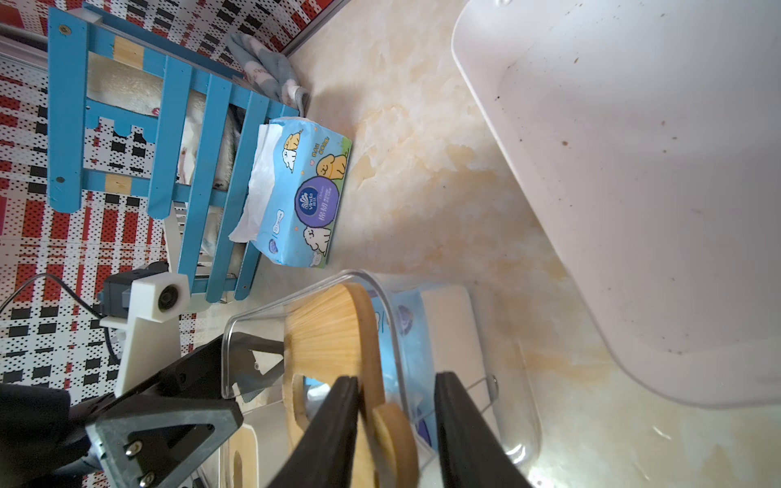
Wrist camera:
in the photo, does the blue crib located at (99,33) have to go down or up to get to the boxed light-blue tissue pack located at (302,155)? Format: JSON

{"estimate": "down"}

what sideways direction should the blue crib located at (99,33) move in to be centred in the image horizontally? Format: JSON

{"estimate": "right"}

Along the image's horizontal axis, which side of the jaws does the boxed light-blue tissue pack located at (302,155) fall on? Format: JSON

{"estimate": "left"}

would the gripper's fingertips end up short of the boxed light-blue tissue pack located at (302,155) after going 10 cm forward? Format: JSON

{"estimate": true}

